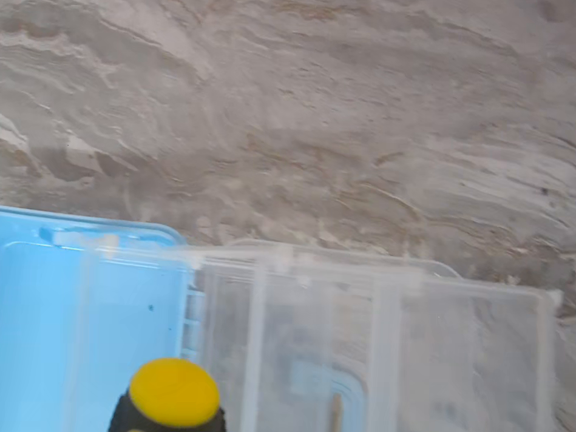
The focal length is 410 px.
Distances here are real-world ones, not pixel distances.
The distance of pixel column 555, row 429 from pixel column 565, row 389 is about 2.7 centimetres.
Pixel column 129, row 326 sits 27.6 centimetres from the camera.
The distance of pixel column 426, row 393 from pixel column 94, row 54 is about 34.9 centimetres.
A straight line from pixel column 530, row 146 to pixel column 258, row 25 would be 22.4 centimetres long.
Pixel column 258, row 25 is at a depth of 35.4 centimetres.
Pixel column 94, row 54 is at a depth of 31.1 centimetres.
